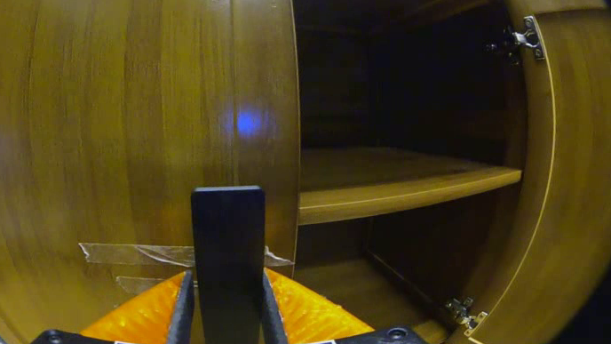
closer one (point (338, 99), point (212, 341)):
point (212, 341)
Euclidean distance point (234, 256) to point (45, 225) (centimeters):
11.3
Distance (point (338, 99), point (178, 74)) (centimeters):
41.5
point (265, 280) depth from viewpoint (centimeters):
12.6
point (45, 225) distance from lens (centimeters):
10.8
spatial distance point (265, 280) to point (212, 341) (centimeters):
5.6
